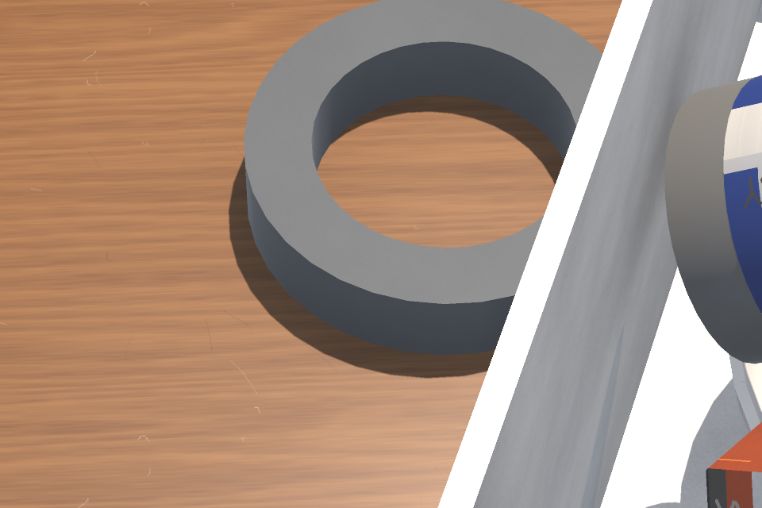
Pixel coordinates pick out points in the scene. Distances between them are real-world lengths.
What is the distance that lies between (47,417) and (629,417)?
159 mm

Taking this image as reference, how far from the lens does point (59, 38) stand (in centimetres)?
81.5

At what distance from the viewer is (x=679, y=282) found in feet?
2.481

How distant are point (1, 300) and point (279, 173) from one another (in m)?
0.086

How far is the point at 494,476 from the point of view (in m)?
0.475

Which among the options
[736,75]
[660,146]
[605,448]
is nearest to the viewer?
[660,146]

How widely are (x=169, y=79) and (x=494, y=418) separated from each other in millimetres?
357

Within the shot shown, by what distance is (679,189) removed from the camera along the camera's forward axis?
0.600m

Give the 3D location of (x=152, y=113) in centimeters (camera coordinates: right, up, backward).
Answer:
(-6.8, 4.2, -79.7)

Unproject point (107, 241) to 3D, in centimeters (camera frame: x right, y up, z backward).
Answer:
(-7.9, 0.4, -76.8)

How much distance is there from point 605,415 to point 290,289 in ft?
0.427

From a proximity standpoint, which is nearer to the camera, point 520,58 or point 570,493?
point 570,493

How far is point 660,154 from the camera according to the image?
2.045ft

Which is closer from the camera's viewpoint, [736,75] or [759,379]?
[759,379]

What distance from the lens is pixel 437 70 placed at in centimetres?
79.3

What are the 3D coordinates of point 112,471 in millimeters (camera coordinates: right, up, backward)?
(-72, -59, -721)

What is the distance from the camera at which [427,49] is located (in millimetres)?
785

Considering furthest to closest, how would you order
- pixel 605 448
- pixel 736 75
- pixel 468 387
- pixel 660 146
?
1. pixel 736 75
2. pixel 468 387
3. pixel 605 448
4. pixel 660 146

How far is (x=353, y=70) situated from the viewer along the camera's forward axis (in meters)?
0.777

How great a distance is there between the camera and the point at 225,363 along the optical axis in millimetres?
742

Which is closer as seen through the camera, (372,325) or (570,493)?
(570,493)

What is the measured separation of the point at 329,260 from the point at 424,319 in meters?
0.031

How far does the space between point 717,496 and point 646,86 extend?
0.284 feet
